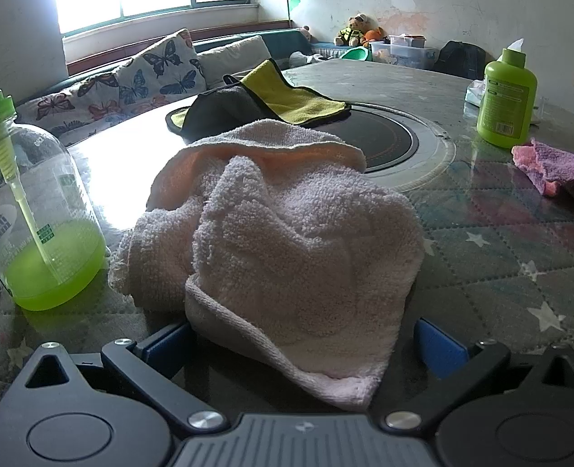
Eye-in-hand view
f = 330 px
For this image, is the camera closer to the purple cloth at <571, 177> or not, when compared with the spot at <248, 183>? No.
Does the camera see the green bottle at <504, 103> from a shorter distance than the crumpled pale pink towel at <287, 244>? No.
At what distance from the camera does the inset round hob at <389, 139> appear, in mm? 339 mm.
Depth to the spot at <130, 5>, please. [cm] 207.1 cm.
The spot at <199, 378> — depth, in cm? 12.7 cm.
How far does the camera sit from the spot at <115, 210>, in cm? 25.0 cm.
